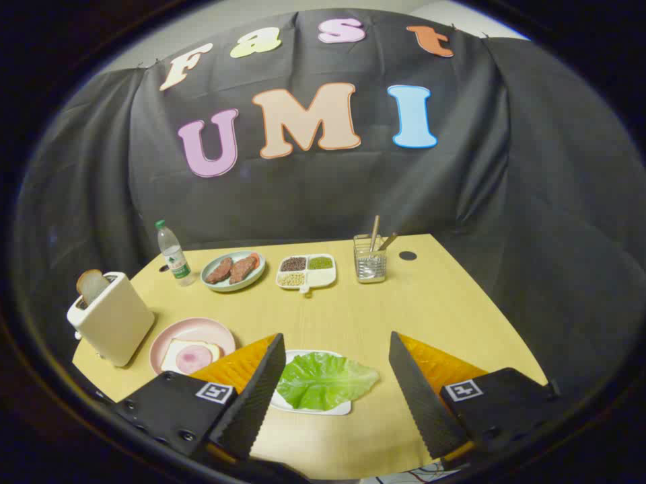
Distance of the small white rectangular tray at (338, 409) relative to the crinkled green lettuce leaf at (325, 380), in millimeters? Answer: roughly 63 millimeters
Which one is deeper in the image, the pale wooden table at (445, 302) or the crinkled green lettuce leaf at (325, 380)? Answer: the pale wooden table
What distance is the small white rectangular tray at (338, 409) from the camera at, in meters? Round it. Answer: roughly 0.23 meters
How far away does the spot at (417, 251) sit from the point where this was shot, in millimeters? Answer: roughly 683 millimeters
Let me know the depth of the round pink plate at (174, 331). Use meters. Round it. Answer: roughly 0.38 meters
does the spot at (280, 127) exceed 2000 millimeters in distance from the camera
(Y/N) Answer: N
